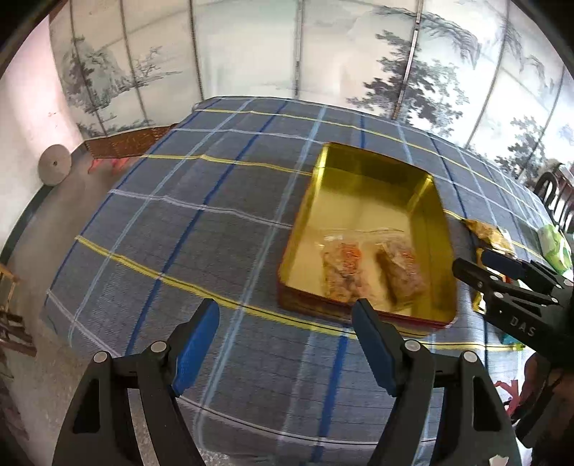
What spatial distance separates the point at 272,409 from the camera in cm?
15.1

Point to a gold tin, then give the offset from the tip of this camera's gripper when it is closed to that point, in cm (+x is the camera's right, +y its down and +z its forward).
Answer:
(362, 200), offset (11.1, -9.7, 17.1)

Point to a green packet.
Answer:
[554, 245]

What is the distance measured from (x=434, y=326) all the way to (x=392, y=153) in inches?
13.93

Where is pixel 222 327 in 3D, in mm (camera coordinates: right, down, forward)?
(-61, 80, 196)

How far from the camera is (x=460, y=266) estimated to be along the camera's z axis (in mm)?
145

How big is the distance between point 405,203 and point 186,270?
32.1 centimetres

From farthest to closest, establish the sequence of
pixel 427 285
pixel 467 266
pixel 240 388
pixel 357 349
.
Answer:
pixel 427 285, pixel 357 349, pixel 240 388, pixel 467 266

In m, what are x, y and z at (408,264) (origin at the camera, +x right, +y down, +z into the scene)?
(0.134, 0.022, 0.216)

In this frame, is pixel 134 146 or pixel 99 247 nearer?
pixel 99 247

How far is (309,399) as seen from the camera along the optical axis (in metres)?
0.158

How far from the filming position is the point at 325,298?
167 mm

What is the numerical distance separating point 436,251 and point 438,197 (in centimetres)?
7.7

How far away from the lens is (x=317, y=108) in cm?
49.7

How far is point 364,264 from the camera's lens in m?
0.244

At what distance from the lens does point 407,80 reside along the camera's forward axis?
26.19 inches

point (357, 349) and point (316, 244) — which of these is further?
point (316, 244)

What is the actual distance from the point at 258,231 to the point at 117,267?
0.639ft

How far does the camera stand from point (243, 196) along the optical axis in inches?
11.63
